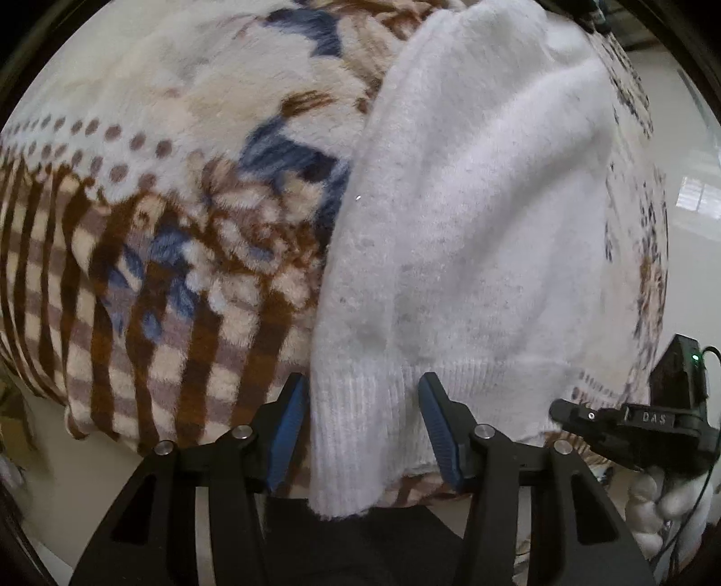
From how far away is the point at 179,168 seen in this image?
0.12 metres

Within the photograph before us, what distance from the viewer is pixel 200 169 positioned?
12.2cm

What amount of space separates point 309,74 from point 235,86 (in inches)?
1.92

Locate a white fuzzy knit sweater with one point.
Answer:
[473,217]

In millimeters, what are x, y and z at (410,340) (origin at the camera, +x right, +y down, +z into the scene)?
(27, 19, 144)

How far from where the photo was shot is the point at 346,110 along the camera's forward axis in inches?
5.47

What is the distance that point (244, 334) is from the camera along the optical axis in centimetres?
13.9

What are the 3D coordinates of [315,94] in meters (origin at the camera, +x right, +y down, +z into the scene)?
(-0.028, -0.132, 0.133)

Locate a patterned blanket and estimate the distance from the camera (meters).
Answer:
(180,189), 0.121 meters

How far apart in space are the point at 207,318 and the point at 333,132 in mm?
130

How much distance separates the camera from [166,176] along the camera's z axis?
11.5cm

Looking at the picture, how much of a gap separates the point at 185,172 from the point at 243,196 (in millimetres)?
41

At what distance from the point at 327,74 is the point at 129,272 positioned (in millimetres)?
177

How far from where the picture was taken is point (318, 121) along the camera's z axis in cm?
13.6

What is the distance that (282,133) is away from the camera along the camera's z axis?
13.1 cm

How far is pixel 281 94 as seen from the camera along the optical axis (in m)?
0.13
